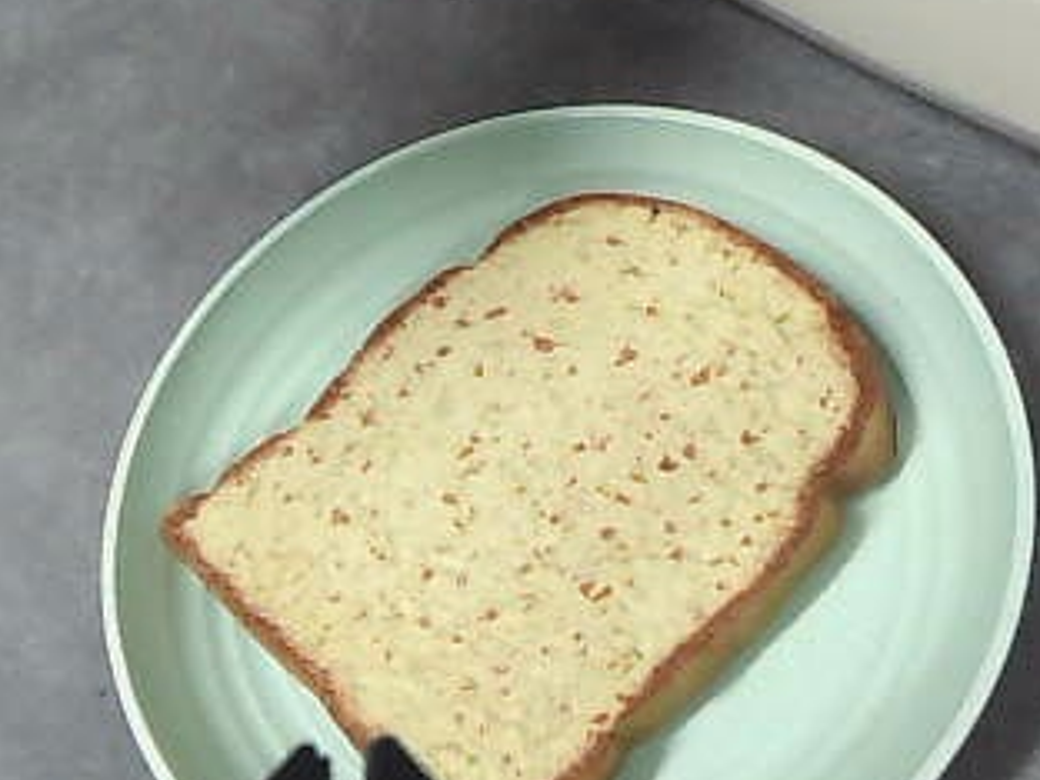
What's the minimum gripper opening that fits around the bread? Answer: 137mm
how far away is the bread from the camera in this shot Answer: 321mm
